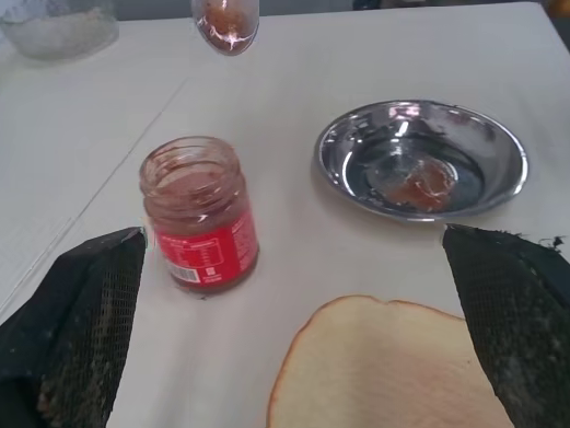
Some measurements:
How far off is the point at (388, 385) from whoever took this picture in centimetres?
Answer:
19.5
Please report the distance between the lens and the point at (59, 302). Answer in centimetres.
Answer:
6.3
From where this photo was taken, how far away is the point at (290, 120) in centimetres?
Answer:
38.7
What's the range from the camera to the point at (372, 325) in centimetres?
Answer:
21.7
